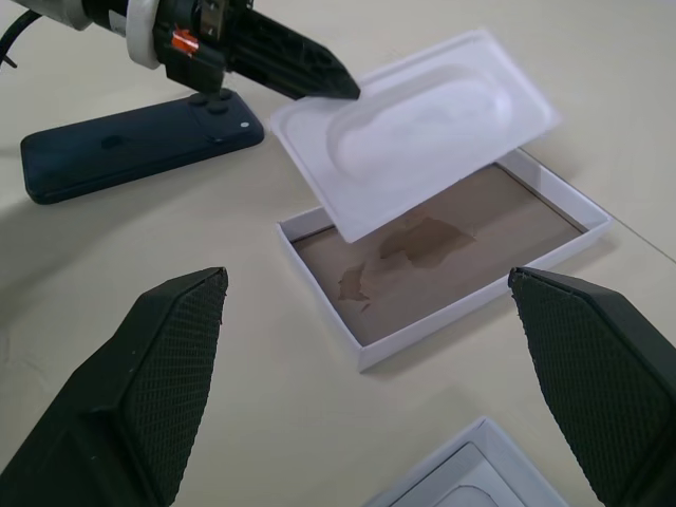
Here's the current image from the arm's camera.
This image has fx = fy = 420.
measured depth of pixel <298, 257>	22 centimetres
Distance (pixel <337, 292>, pixel <298, 257>)	3 centimetres
distance from camera to pixel <415, 295>	21 centimetres
pixel <337, 292> distance from lens	21 centimetres
